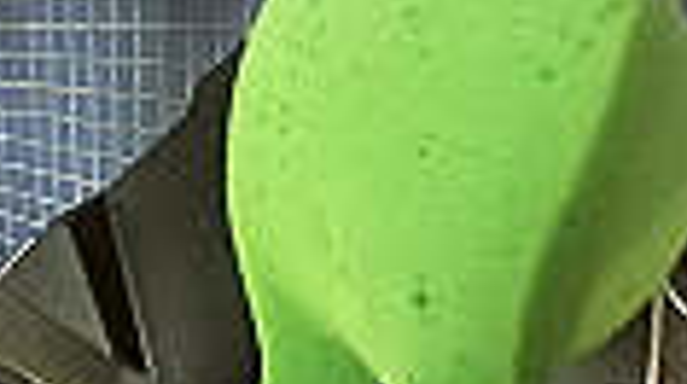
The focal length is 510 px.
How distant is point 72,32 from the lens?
83.4 centimetres

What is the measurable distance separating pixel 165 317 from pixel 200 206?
117 millimetres

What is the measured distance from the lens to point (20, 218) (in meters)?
0.99

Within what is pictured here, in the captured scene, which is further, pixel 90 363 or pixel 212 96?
pixel 212 96

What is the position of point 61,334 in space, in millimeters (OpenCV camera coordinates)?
(-159, 80, 285)

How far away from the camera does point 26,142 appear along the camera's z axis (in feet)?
3.10

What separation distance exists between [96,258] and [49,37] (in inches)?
22.52

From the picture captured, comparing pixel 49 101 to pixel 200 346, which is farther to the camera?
pixel 49 101

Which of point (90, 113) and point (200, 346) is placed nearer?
point (200, 346)

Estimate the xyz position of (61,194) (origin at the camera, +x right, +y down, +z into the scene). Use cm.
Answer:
(-51.7, 0.5, 92.1)

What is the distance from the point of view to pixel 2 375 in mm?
255

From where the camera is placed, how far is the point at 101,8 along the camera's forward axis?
0.79 m

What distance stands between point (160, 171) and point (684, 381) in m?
0.42

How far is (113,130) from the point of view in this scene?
2.713ft

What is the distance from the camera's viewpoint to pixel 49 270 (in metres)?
0.50

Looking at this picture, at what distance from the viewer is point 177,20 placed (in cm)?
72.2

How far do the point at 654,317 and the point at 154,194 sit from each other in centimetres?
40.4
